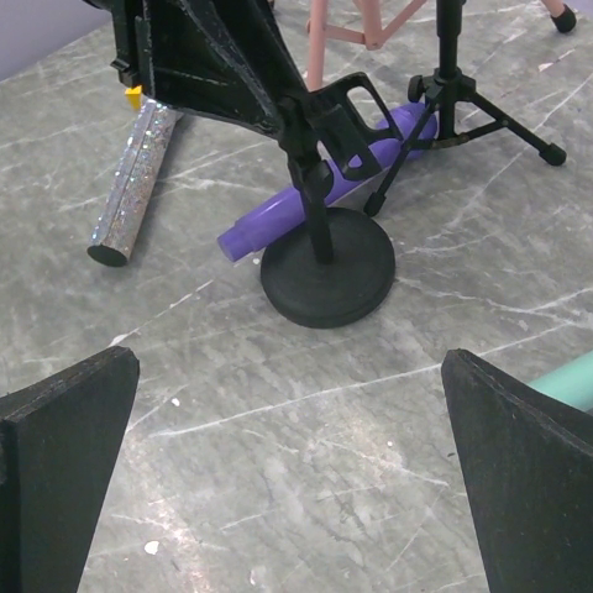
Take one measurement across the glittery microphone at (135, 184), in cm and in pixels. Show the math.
True size ≈ 3.7 cm
Opposite edges: (115, 177), (152, 190)
Size in pixels = √((152 − 115)² + (190 − 177)²) = 39 px
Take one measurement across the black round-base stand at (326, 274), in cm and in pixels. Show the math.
True size ≈ 11.3 cm
Opposite edges: (274, 306), (388, 237)
Size in pixels = √((388 − 274)² + (306 − 237)²) = 133 px
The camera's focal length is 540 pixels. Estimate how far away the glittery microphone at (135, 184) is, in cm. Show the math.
Distance from the camera = focal length × true size ÷ size in pixels = 540 × 3.7 ÷ 39 = 51.2 cm
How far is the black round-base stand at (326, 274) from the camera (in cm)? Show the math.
Distance from the camera = focal length × true size ÷ size in pixels = 540 × 11.3 ÷ 133 = 45.9 cm
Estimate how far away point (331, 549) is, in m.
0.351
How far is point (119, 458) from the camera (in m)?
0.414
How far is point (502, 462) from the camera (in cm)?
10.5
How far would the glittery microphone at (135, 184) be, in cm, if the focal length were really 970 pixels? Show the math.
Distance from the camera = focal length × true size ÷ size in pixels = 970 × 3.7 ÷ 39 = 92.0 cm
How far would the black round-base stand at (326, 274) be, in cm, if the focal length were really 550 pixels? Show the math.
Distance from the camera = focal length × true size ÷ size in pixels = 550 × 11.3 ÷ 133 = 46.7 cm
